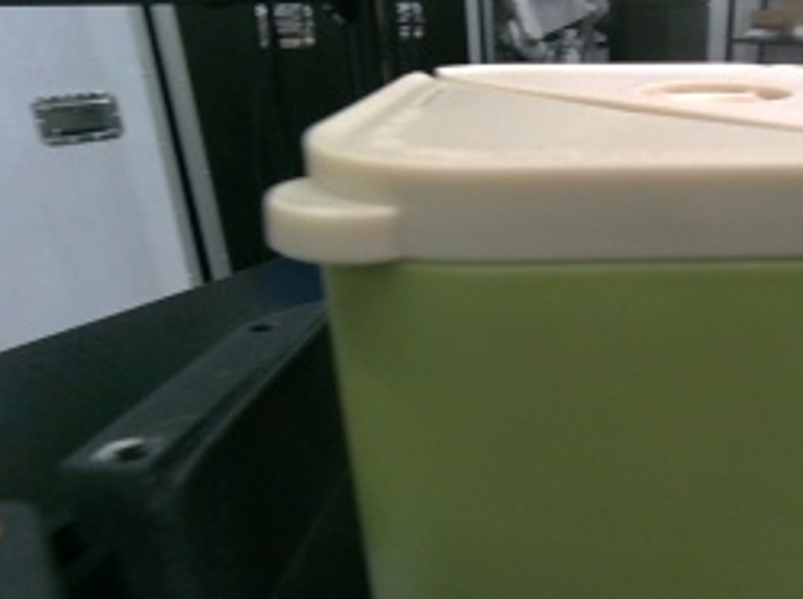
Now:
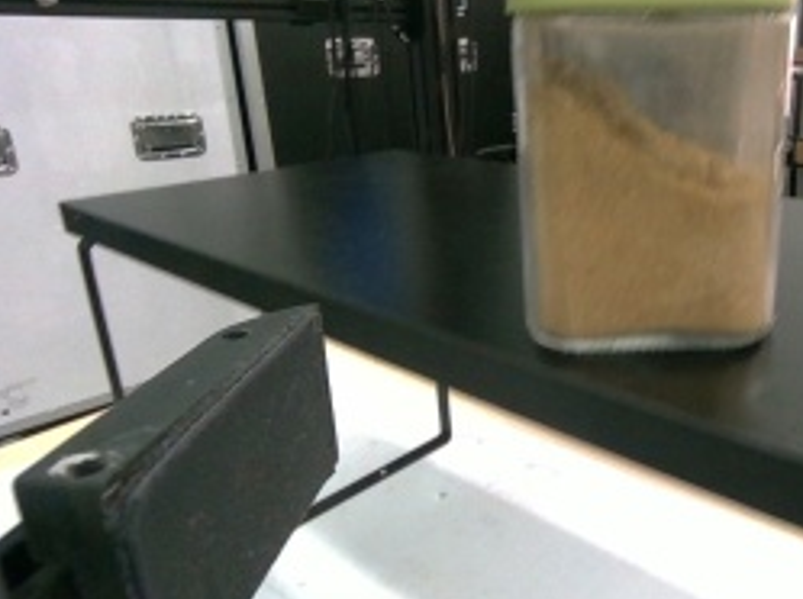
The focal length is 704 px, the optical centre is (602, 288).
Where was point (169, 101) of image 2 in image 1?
[77, 80]
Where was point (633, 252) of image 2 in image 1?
out of view
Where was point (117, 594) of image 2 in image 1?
on the gripper
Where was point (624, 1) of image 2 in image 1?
out of view
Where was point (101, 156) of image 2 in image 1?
out of view
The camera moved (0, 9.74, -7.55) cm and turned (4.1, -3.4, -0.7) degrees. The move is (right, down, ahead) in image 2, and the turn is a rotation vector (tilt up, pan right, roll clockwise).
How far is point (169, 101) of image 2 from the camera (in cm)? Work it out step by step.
Same point in image 1: (77, 80)
Lens distortion: small
Without the rotation = (77, 80) rotated by (-4.1, 3.4, 0.7) degrees = (150, 135)
Parallax in y = 135 − 101 = 34 px
Pixels from centre = 135 − 288 = -153 px
Depth = (focal length × move down − pixels from centre × move ahead) / parallax = (704 × 9.74 − (-153) × (-7.55)) / 34 = (6856.96 − 1155.15) / 34 = 5701.81 / 34 = 167.7 cm
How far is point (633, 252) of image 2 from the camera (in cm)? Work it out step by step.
Same point in image 1: out of view, so can't triangulate
Estimated depth ≈ 15.2 cm
